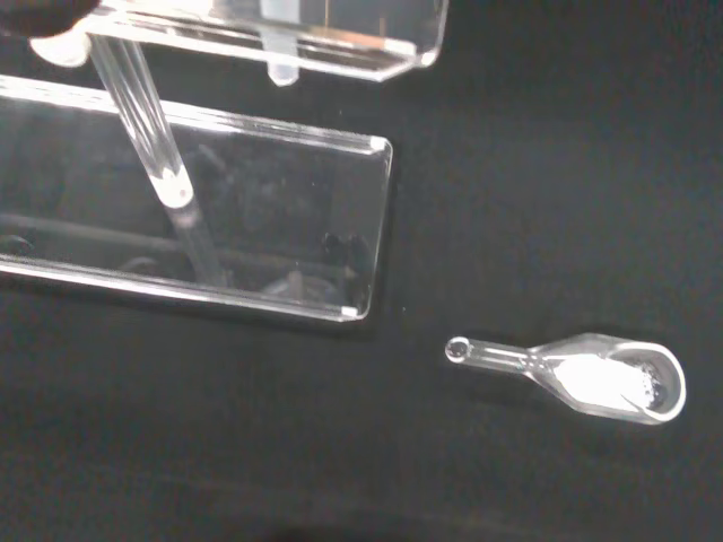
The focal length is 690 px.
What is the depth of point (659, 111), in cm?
37.6
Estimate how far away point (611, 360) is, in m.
0.318
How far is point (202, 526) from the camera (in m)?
0.291
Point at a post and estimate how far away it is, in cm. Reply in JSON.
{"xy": [141, 119], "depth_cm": 26.2}
